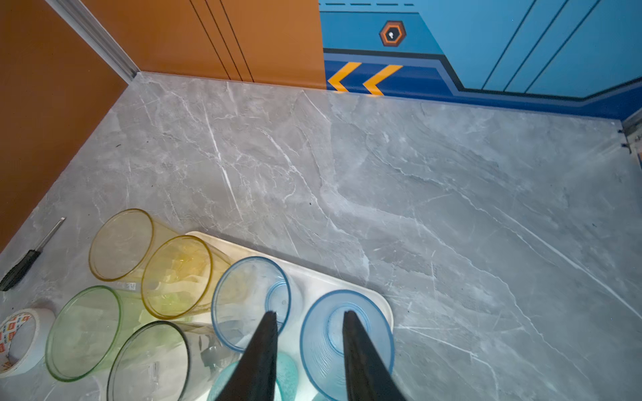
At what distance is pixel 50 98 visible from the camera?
21.62 inches

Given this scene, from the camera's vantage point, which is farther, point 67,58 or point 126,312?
point 67,58

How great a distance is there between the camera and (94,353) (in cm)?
23.1

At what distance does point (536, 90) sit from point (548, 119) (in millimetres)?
56

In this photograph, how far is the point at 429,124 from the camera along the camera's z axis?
17.71 inches

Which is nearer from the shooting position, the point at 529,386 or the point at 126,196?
the point at 529,386

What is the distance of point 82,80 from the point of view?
600 mm

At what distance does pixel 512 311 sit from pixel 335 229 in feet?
0.874

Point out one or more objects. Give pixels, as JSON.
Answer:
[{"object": "tall blue glass", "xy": [319, 347]}]

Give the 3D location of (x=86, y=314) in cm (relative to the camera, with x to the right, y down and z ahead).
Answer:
(-24.9, 12.5, 24.8)

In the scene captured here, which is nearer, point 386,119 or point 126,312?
point 126,312

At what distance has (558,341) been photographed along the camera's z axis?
0.291 m

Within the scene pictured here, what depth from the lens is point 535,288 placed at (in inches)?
12.46

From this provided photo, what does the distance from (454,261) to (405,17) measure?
384 mm

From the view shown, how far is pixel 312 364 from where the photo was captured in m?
0.198

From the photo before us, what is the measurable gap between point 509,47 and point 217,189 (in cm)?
57.4

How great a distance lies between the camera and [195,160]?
0.498 metres

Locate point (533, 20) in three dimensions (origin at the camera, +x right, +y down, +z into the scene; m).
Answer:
(0.333, -0.244, 0.339)
